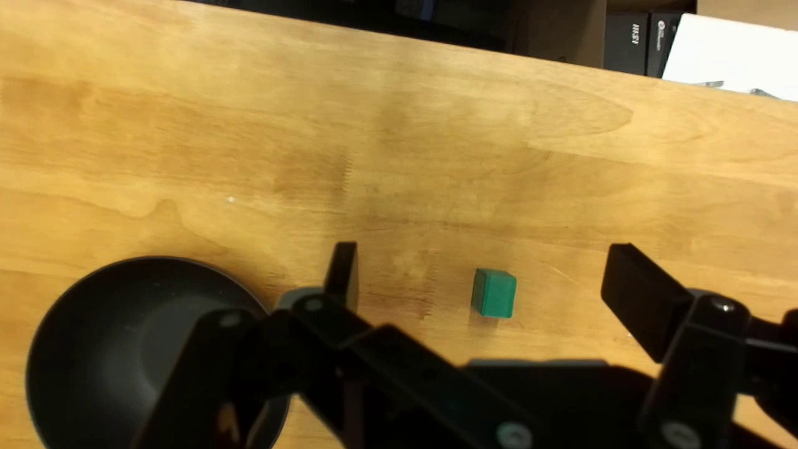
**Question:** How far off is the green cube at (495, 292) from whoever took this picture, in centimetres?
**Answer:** About 35.2 centimetres

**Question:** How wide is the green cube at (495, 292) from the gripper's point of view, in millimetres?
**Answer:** About 36 millimetres

